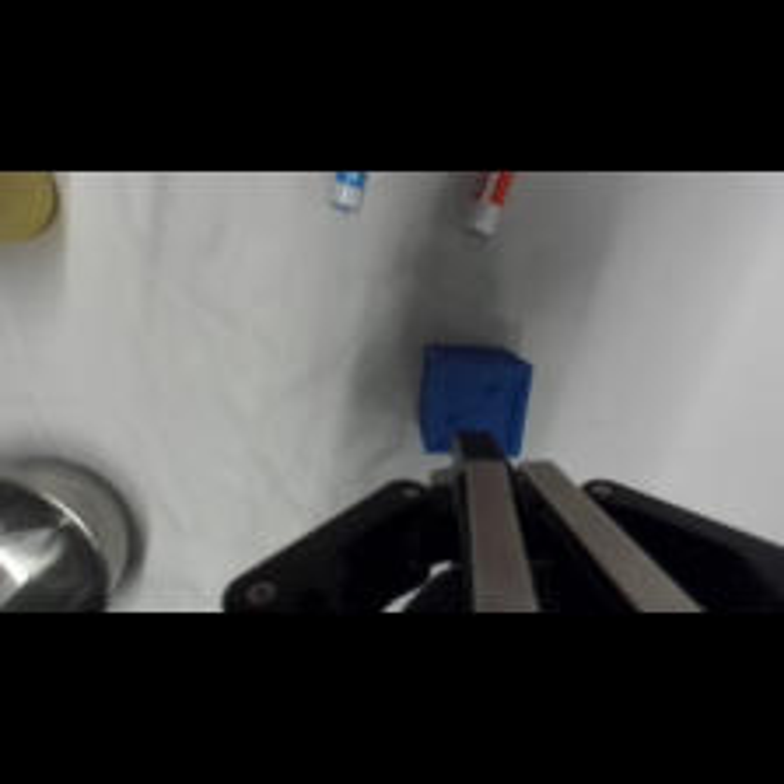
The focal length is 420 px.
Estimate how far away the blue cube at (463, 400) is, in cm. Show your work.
True size ≈ 5.9 cm
Edge pixels: (422, 398), (527, 404)
Apparent size = sqrt((527 - 422)^2 + (404 - 398)^2) = 105 px
Depth = focal length * true size / apparent size = 420 * 5.9 / 105 = 23.6 cm
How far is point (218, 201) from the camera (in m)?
0.248
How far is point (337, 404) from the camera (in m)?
0.284
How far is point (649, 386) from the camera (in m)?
0.288
